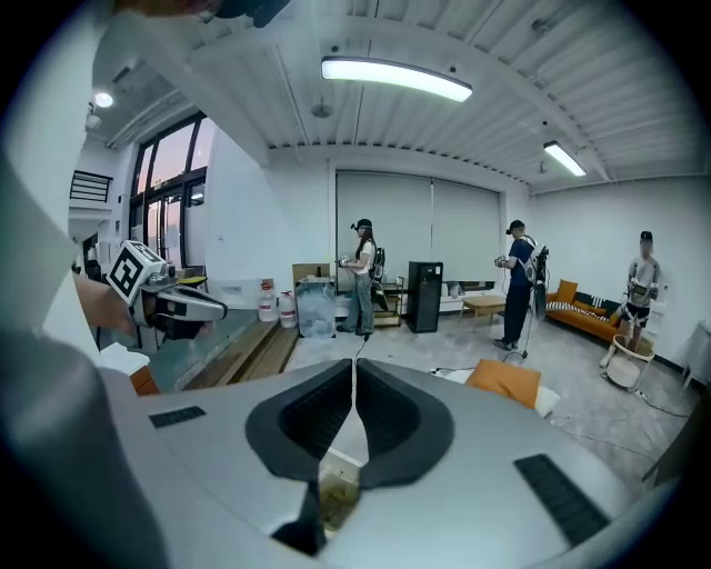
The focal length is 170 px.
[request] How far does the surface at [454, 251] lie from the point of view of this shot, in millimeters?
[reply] 2985 millimeters
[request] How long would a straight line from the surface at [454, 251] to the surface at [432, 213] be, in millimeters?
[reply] 851 millimeters
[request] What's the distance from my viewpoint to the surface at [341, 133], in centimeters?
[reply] 200.4 centimeters
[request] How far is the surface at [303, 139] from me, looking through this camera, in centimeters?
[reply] 208.0 centimeters
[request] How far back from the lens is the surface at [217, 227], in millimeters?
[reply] 2399 millimeters
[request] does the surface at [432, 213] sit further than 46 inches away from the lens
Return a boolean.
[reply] true
